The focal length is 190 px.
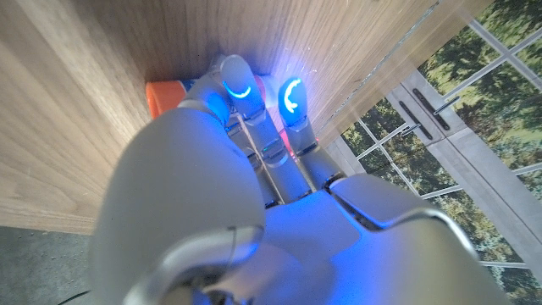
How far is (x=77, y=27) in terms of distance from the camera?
73 mm

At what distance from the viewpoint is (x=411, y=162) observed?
1.940 ft

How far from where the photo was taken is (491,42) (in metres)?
0.389

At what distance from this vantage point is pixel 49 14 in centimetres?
6.6

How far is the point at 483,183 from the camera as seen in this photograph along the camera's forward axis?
0.479m
